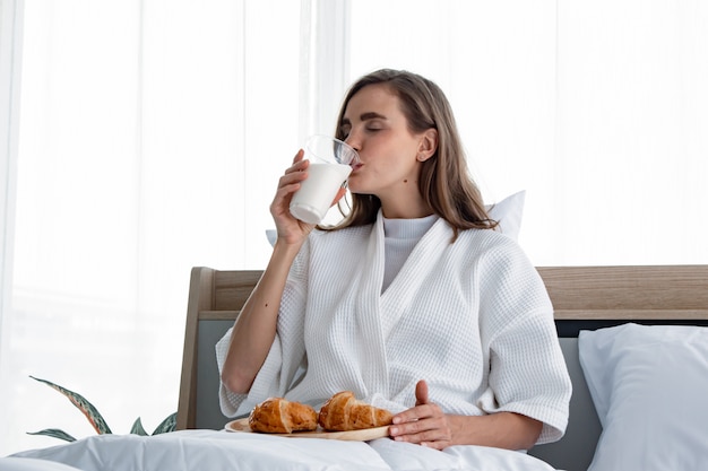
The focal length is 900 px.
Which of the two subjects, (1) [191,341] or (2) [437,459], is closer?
(2) [437,459]

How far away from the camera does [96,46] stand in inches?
121

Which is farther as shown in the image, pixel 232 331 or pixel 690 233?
pixel 690 233

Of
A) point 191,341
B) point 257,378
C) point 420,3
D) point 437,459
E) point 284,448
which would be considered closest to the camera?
point 284,448

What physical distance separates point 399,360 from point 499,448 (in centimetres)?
28

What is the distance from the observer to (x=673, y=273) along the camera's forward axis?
6.57 feet

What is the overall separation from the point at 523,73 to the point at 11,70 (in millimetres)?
1714

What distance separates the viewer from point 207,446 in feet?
3.49

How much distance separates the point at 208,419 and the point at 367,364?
61 cm

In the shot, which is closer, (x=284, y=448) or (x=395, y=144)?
(x=284, y=448)

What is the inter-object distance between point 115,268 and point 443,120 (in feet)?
4.87

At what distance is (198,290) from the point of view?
2.20 metres

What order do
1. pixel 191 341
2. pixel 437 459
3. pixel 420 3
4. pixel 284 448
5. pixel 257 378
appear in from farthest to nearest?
pixel 420 3, pixel 191 341, pixel 257 378, pixel 437 459, pixel 284 448

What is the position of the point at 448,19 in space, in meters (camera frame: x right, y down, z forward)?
(0.28, -0.64, 2.68)

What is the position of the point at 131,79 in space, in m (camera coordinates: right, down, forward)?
(-0.75, -0.53, 3.05)

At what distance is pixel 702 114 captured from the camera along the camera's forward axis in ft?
7.93

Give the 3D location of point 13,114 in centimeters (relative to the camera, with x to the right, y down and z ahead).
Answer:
(-115, -41, 305)

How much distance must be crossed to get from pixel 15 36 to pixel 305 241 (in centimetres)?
168

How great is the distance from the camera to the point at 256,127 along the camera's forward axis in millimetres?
2908

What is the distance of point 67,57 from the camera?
3.07 m

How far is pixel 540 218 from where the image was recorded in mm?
2516

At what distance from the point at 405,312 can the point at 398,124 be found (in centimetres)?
39

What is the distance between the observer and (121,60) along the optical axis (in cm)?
306
